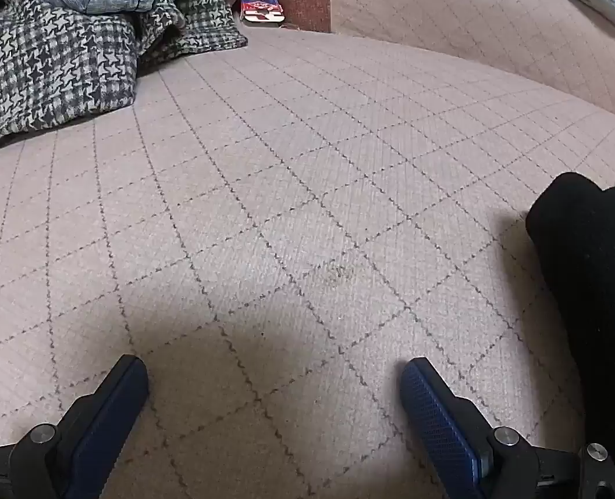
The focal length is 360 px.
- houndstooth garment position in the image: (45, 65)
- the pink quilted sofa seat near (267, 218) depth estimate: 0.152 metres
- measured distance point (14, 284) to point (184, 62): 0.286 metres
